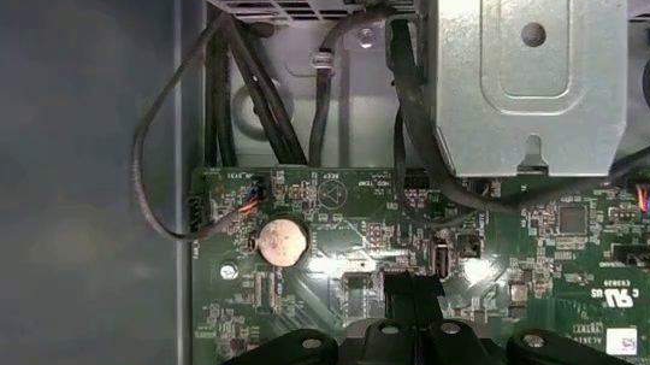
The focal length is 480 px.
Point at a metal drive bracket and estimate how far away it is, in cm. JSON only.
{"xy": [527, 27], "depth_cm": 12.0}
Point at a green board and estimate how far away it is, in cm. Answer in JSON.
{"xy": [584, 269], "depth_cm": 20.4}
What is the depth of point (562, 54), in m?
0.119
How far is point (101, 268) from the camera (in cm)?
14.2
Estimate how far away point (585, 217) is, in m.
0.204
